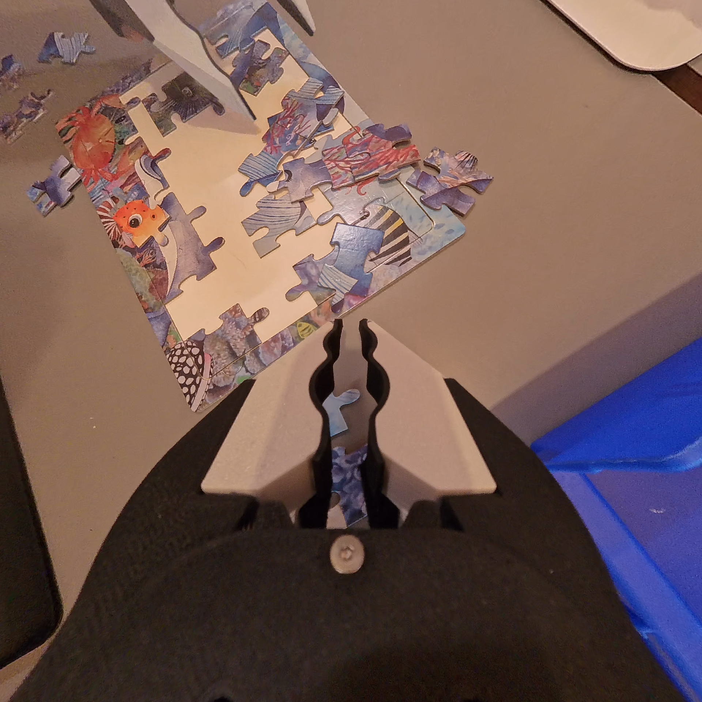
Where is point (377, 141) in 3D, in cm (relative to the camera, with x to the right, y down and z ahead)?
(1.9, -15.2, 21.3)

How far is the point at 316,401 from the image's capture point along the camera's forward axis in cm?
8.7

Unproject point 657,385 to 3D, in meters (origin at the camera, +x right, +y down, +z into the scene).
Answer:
(0.131, 0.015, 0.126)

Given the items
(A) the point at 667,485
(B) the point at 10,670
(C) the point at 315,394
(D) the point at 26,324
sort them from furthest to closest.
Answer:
1. (D) the point at 26,324
2. (B) the point at 10,670
3. (A) the point at 667,485
4. (C) the point at 315,394

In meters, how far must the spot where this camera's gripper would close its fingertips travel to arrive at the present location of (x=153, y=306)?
0.159

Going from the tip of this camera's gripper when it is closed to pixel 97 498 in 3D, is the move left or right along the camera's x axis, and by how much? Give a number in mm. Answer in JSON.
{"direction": "left", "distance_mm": 168}

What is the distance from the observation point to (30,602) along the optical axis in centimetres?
17.6

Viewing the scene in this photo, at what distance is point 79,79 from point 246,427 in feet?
1.317

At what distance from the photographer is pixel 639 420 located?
0.100 metres

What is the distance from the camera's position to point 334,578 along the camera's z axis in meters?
0.047

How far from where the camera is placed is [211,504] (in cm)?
6.0

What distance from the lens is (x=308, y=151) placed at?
220 millimetres

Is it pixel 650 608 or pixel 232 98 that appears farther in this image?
pixel 232 98

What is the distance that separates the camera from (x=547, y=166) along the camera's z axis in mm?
191

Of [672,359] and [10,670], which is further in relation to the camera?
[10,670]

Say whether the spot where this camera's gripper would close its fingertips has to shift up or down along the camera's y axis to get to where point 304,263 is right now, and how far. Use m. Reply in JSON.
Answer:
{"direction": "up", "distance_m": 0.045}

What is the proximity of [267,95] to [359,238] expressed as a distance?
151 millimetres

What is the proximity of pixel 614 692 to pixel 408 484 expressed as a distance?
0.038m

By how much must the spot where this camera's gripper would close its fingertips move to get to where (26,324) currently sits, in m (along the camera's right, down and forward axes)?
(-0.253, -0.006, 0.077)

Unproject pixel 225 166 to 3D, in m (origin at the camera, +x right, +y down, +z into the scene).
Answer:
(-0.098, -0.143, 0.229)

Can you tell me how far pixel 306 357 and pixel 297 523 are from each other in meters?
0.107

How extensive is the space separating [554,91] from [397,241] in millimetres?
149

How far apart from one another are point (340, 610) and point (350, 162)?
0.243 m

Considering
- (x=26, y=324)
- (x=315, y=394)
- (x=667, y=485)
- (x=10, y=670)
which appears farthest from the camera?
(x=26, y=324)

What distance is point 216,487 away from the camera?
63 millimetres

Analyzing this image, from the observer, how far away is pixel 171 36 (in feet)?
0.578

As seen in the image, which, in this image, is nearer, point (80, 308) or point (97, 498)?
point (97, 498)
